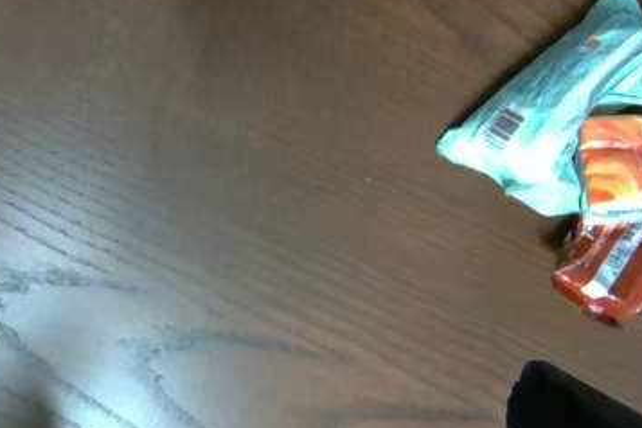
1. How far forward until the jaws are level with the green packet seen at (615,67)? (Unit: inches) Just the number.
7.6
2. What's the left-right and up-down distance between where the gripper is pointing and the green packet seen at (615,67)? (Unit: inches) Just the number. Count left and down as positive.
-6.8, -0.2
